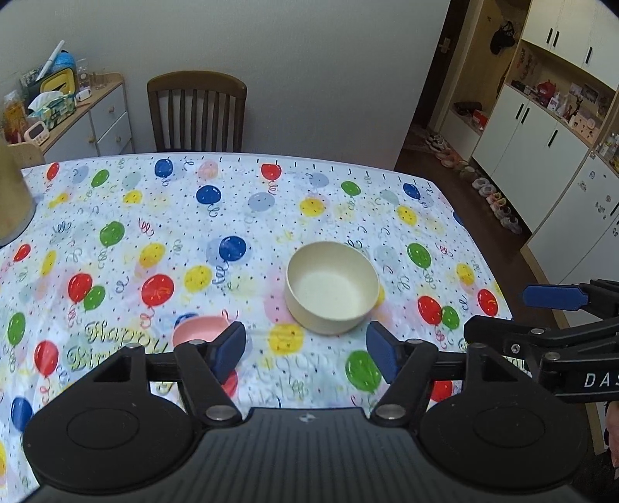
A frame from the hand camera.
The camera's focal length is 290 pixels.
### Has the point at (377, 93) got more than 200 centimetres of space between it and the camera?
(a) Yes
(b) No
b

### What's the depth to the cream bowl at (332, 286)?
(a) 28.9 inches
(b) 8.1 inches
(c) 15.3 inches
c

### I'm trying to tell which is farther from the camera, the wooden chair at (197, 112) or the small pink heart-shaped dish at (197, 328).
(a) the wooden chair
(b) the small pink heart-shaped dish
a

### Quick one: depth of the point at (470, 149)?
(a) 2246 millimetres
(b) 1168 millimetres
a

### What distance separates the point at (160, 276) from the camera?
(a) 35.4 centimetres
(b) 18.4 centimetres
a

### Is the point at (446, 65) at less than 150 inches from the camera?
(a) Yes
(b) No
a

